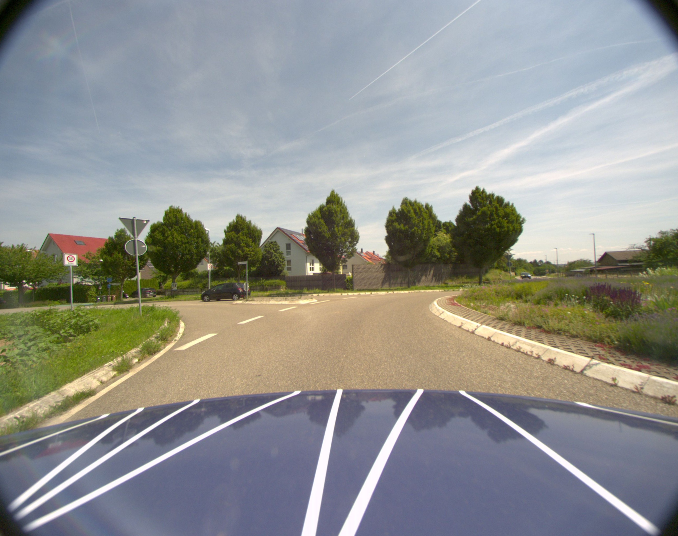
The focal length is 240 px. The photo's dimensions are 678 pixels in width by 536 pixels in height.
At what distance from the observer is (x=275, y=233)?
40.2 meters

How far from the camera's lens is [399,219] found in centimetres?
2399

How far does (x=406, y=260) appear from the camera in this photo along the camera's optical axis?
23402 mm

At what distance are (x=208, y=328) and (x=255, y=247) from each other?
17.2 metres

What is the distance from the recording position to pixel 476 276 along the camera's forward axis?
3422cm

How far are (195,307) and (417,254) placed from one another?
19583 millimetres

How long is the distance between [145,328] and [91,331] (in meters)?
2.81

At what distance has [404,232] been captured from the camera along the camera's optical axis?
22.2 metres

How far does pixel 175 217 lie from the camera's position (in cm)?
2489

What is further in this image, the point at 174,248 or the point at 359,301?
the point at 174,248

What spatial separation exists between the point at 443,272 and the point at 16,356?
3507cm

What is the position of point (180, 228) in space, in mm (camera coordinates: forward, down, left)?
(24813, -4438, 16665)

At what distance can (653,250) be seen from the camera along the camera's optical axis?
1579 inches

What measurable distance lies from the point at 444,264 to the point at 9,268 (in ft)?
171

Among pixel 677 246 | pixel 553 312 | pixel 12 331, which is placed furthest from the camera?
pixel 677 246

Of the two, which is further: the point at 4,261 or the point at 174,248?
the point at 4,261

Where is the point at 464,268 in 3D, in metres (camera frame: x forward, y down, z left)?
(35.01, -0.39, -18.33)

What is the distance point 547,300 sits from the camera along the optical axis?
7092mm

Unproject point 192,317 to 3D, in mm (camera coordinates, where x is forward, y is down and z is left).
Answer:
(11090, 2170, 6862)

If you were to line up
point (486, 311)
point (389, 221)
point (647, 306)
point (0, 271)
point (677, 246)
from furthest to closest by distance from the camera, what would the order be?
point (677, 246) > point (0, 271) > point (389, 221) > point (486, 311) > point (647, 306)

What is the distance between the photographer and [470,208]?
2596 centimetres

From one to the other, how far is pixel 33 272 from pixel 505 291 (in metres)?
47.6

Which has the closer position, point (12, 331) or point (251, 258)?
point (12, 331)
